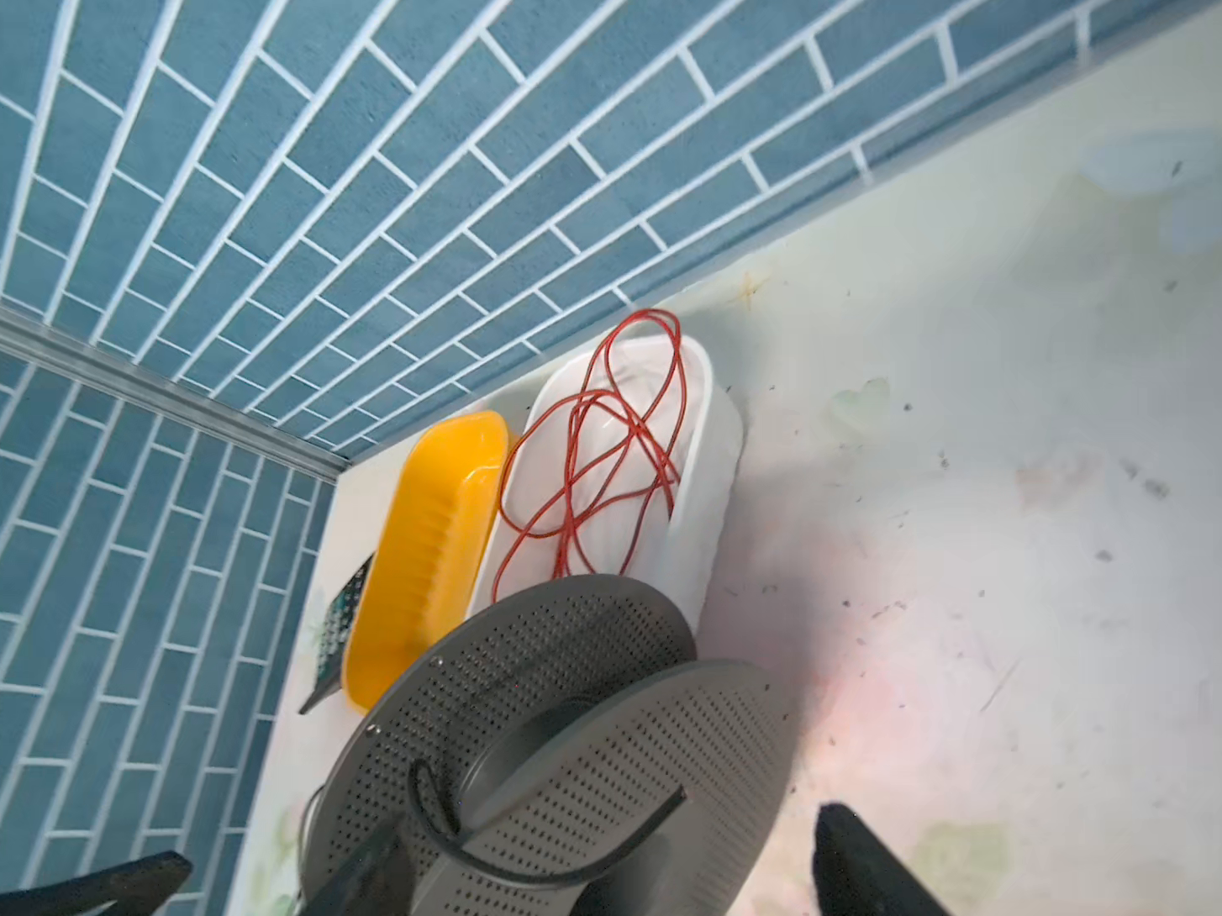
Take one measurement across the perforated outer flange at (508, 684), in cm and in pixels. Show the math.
Actual size ≈ 15.4 cm
Opposite edges: (319, 801), (659, 591)
Size in pixels = sqrt((659 - 319)^2 + (801 - 591)^2) = 400 px
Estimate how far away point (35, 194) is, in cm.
47.9
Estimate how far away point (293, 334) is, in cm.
62.4
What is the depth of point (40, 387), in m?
0.64
